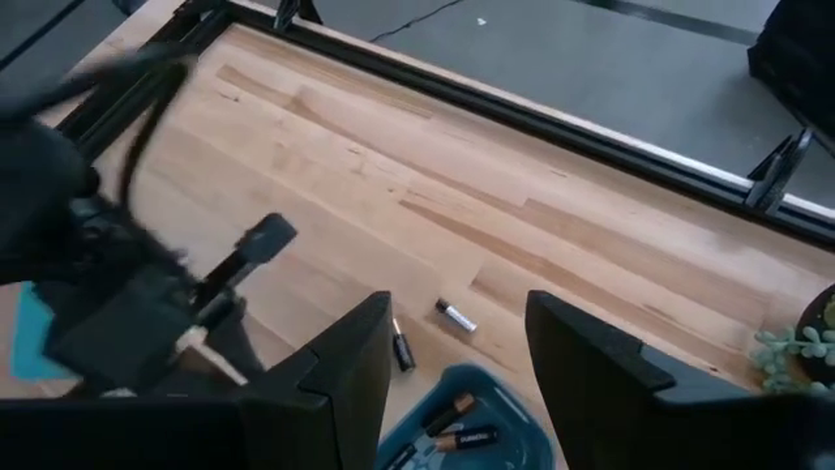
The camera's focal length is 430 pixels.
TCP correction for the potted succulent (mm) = right by 262, down by 126
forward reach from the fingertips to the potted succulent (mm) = 163
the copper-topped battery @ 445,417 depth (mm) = 348
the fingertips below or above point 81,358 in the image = above
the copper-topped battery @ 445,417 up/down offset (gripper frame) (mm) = down by 205
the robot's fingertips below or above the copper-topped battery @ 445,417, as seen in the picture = above
